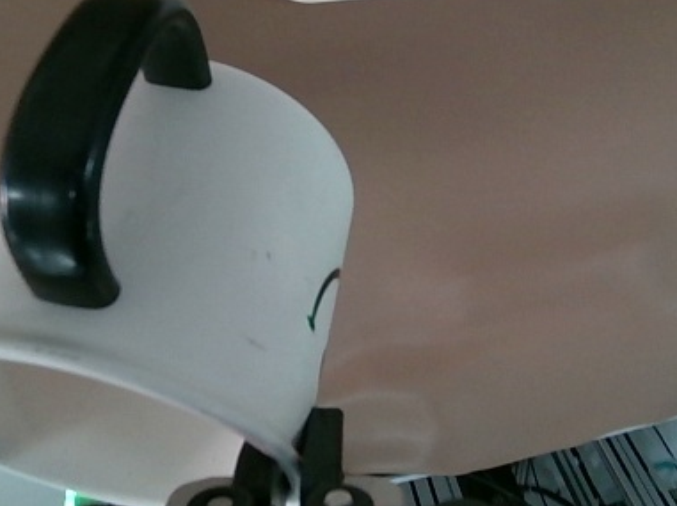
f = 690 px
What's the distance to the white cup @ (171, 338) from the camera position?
roughly 13.0 centimetres
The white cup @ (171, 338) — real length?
roughly 12.3 centimetres
